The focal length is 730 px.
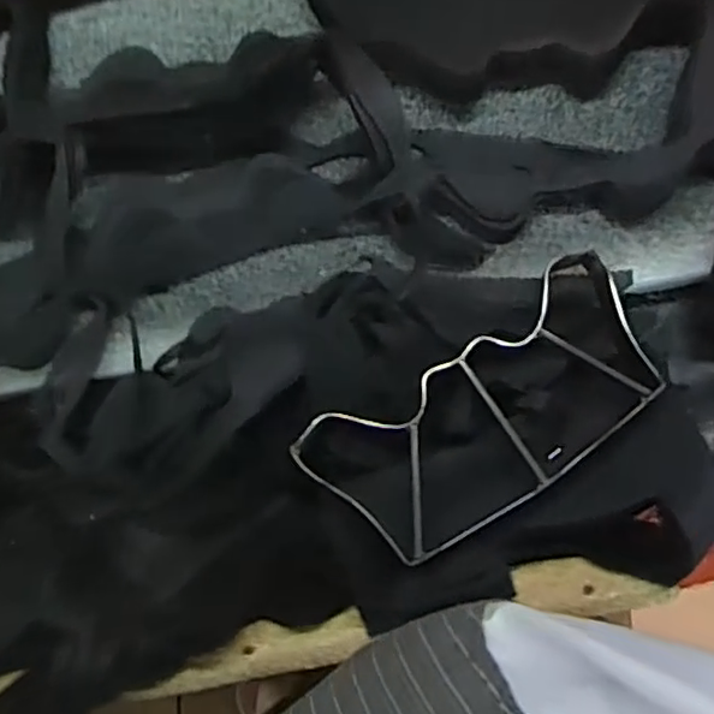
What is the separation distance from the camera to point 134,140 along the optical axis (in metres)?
0.551

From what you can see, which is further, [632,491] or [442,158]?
[442,158]

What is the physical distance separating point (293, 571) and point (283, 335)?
16.6 cm

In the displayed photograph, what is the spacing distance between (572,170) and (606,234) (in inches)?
2.18

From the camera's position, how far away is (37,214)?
0.545 meters

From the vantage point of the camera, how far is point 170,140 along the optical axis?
559 millimetres

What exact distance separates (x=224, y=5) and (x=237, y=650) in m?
0.499

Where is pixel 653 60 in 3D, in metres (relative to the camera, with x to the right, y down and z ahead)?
(0.232, -0.232, 0.570)

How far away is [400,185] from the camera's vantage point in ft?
1.677

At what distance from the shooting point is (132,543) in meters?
0.498

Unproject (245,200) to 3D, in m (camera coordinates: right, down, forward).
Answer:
(-0.086, -0.121, 0.560)

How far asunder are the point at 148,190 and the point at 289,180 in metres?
0.110

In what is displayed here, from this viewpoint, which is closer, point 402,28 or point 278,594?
point 278,594

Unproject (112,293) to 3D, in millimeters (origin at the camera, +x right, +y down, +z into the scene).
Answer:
(-184, -47, 547)

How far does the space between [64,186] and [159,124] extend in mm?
84

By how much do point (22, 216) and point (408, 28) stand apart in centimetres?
36.3

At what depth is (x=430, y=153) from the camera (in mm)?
562

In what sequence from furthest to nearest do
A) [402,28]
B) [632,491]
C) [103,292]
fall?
1. [402,28]
2. [103,292]
3. [632,491]

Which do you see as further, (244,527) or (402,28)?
(402,28)

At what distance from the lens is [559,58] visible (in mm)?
532

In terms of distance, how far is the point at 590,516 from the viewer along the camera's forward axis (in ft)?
1.601

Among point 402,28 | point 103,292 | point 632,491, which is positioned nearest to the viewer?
point 632,491

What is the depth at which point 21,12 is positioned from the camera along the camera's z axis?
56.9 centimetres
